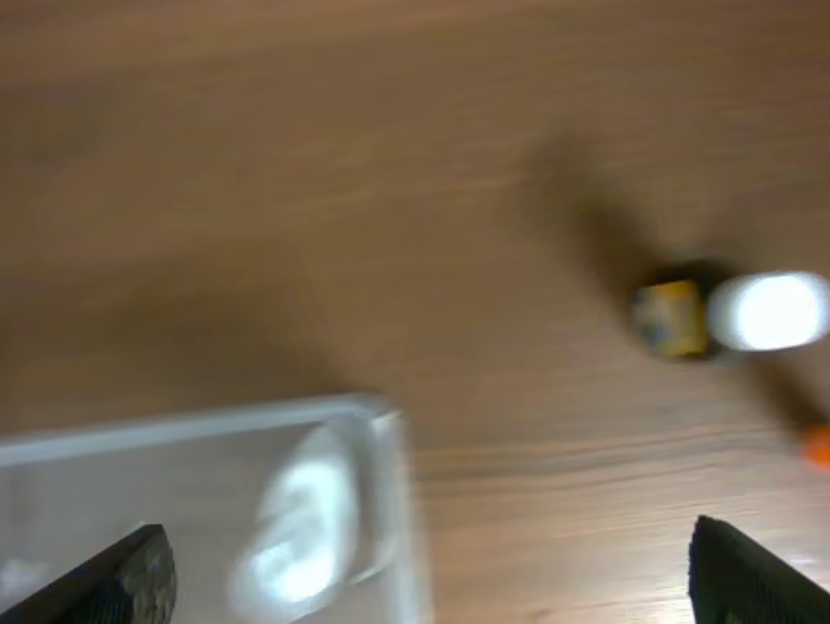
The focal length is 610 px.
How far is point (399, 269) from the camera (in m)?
0.346
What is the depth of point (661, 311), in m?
0.317
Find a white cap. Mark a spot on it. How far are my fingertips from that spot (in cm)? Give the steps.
Where the fingertips would meet: pixel (408, 560), depth: about 9.5 cm
White cap: pixel (772, 309), depth: about 23.4 cm
Ahead = object depth - fingertip depth = 23.4 - 9.5 = 13.9 cm
Right of the fingertips: about 14.1 cm
Down from the fingertips: about -4.5 cm
Straight-line distance = sqrt(ahead^2 + right^2 + down^2) = sqrt(13.9^2 + 14.1^2 + (-4.5)^2) = 20.3 cm
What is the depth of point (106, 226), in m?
0.347
